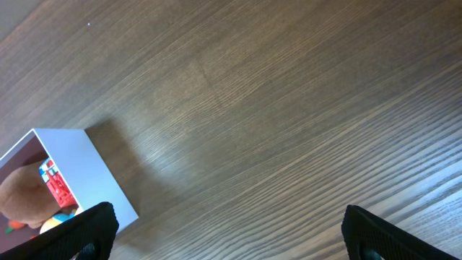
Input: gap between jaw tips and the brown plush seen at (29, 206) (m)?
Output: around 0.413 m
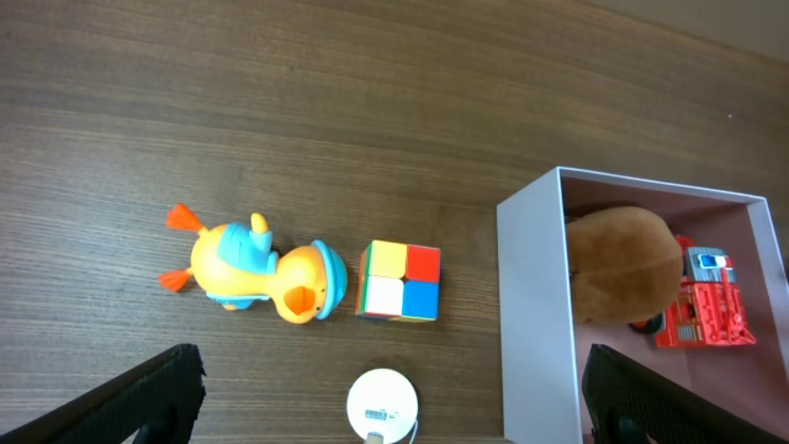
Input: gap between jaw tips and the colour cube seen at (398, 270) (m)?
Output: around 0.178 m
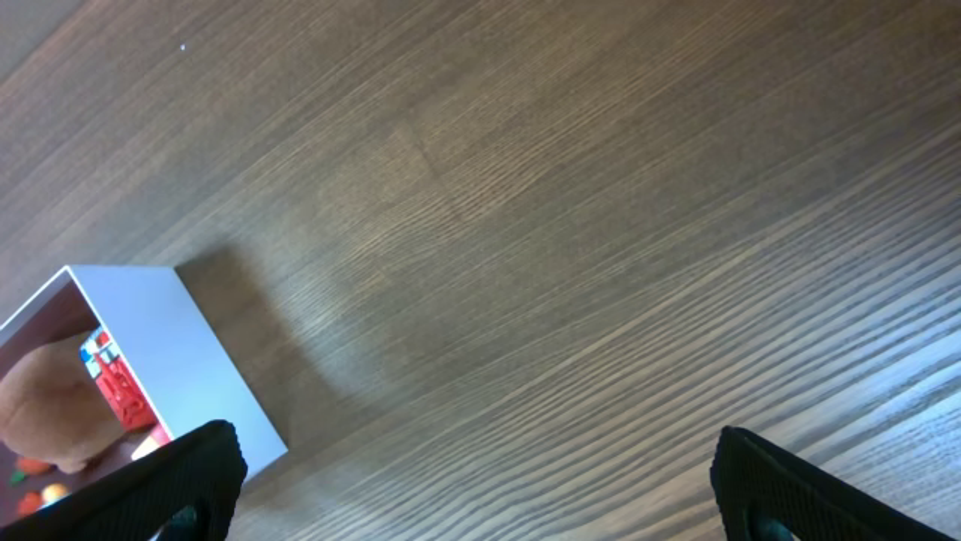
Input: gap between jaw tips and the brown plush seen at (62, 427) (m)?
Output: around 0.412 m
